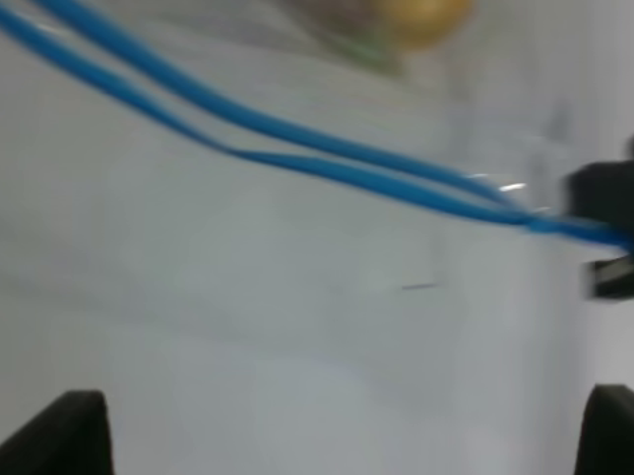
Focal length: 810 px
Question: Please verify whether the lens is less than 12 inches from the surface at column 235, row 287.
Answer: No

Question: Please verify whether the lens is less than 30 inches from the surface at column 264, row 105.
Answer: Yes

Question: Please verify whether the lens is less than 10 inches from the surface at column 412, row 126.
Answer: No

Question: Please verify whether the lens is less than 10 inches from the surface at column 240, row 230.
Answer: No

